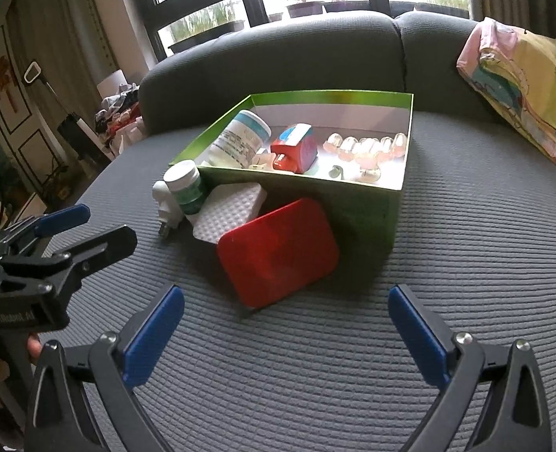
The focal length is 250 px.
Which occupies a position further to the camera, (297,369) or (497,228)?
(497,228)

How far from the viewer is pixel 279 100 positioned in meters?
0.376

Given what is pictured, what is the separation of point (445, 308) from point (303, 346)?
0.394ft

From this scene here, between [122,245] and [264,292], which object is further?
[264,292]

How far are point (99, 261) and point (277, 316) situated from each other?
0.144 meters

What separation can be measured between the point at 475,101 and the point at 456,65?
0.082m

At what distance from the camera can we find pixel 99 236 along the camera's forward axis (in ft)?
0.343

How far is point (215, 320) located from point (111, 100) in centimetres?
89.8

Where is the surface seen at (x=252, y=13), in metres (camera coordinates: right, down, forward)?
(-0.140, -1.024, 0.842)

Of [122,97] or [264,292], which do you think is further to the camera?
[122,97]

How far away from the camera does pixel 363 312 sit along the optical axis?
17.8 cm

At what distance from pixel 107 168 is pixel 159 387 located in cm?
62.6

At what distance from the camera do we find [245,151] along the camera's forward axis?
11.06 inches

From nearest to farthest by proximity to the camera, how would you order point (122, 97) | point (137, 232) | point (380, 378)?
1. point (380, 378)
2. point (137, 232)
3. point (122, 97)

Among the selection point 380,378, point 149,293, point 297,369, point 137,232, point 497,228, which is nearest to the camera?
point 380,378

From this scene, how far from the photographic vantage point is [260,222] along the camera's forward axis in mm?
194

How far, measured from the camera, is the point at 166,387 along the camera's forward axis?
166 mm

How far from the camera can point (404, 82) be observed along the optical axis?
38.8cm

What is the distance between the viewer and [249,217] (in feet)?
0.686

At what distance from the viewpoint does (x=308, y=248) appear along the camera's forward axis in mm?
202

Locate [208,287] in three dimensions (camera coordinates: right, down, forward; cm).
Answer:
(-7.0, 6.2, 23.2)

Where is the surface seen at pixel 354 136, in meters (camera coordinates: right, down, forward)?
(0.117, -0.136, 0.341)

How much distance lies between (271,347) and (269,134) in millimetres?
240
